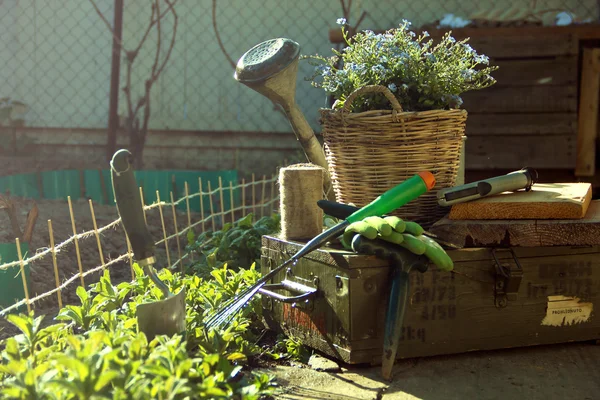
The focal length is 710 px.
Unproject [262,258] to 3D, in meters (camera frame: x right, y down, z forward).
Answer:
(-0.15, 0.23, 2.80)

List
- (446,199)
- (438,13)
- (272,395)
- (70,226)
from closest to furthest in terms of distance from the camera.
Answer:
1. (272,395)
2. (446,199)
3. (70,226)
4. (438,13)

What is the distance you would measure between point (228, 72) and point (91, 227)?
2.01 metres

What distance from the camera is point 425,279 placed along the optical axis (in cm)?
239

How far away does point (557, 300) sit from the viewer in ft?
8.34

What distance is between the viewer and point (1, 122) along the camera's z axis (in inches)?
242

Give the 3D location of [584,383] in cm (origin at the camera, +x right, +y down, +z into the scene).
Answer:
(91, 59, 227)

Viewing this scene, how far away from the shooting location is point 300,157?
17.8 feet

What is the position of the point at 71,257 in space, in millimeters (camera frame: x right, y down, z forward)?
(-1317, 331, 4086)

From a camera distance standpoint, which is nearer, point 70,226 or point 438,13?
point 70,226

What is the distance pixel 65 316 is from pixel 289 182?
899 mm

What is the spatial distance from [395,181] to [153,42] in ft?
13.4

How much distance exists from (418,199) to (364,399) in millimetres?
869

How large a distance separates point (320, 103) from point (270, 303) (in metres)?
3.28

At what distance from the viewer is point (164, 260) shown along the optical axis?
14.0ft

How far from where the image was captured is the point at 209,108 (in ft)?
19.9

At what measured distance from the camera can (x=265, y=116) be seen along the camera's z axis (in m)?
6.00

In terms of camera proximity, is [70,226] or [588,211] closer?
[588,211]

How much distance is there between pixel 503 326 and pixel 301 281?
2.40ft

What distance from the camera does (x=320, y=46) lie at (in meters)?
5.79

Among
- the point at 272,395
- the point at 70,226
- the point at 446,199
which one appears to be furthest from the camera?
the point at 70,226

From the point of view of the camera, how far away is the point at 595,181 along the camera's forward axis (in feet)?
16.6
